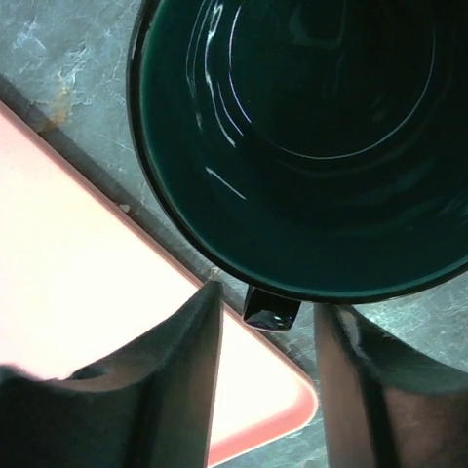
is the pink tray at (x=8, y=267) more right than the gripper fingers
True or false?
Answer:
False.
Where's the dark green cup at (x=355, y=127) relative to the claw, left or right?
Answer:
Right.
How far forward, along the gripper's axis, is the pink tray at (x=8, y=267) from the tips of the jaws?
Answer:
4.9 cm.
Is the dark green cup at (x=355, y=127) beyond where the jaws end up after a 3 cm advance along their pointing direction? True or false?
Answer:
True.
